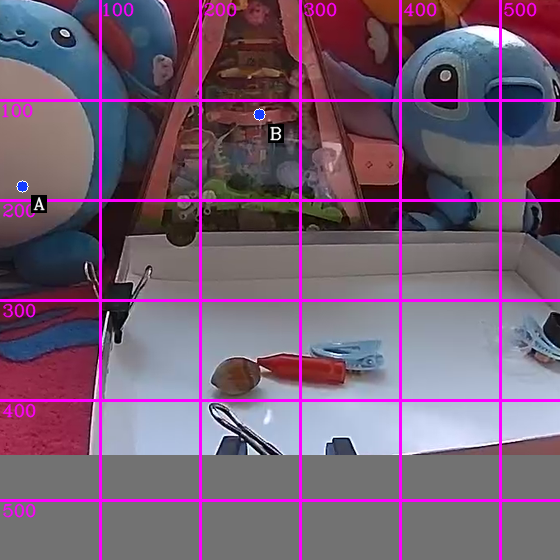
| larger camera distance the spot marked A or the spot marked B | spot marked B |
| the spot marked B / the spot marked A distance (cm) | 16.9 |
